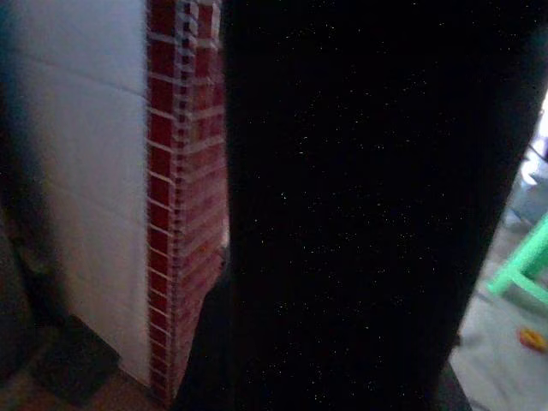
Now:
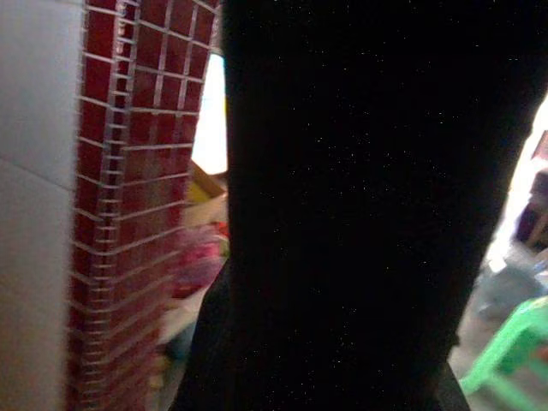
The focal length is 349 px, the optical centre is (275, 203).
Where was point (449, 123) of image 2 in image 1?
on the gripper
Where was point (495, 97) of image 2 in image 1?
on the gripper
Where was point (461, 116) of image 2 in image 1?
on the gripper
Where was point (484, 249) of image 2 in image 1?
on the gripper
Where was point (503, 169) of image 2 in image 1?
on the gripper
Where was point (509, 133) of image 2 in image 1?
on the gripper
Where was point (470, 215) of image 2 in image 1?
on the gripper
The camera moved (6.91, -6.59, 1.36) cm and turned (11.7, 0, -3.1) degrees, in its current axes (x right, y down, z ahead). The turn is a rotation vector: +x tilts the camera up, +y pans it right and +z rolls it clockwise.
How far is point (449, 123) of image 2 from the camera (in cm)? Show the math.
Same point in image 1: it moves with the camera, so can't triangulate
Estimated depth ≈ 5.9 cm
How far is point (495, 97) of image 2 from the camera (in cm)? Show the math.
Same point in image 1: it moves with the camera, so can't triangulate
Estimated depth ≈ 5.8 cm
